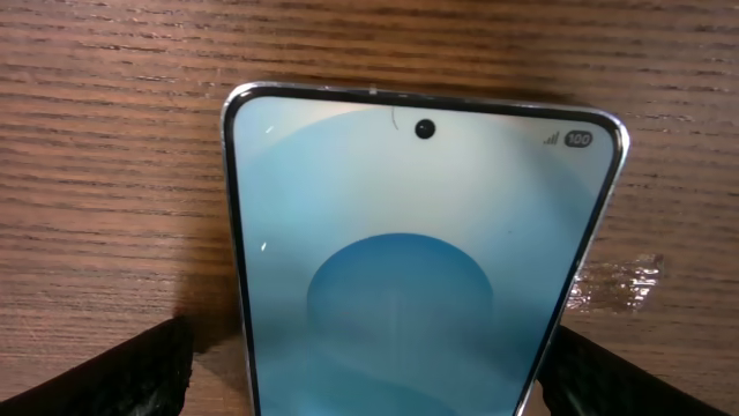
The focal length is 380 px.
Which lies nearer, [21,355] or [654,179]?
[654,179]

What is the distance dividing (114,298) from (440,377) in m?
0.083

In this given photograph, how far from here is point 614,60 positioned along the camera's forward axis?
6.7 centimetres

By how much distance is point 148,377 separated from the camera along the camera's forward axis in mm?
78

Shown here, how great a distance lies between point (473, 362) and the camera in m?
0.088

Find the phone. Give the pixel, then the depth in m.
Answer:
(422, 266), 0.076 m

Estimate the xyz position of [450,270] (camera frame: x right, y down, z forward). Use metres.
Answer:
(0.016, 0.013, 0.076)

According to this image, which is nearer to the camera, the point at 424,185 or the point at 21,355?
the point at 424,185

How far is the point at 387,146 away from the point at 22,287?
0.317 feet

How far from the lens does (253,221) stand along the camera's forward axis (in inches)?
2.86

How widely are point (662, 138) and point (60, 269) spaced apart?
0.136 meters

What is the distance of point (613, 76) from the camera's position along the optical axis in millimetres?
68

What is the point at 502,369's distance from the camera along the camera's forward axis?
8.9 cm

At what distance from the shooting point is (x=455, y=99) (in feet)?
0.205

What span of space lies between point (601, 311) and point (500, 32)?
0.238 ft

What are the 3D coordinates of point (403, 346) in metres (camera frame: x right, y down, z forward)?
(0.008, 0.031, 0.086)

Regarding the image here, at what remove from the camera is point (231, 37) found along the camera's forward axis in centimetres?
6.5
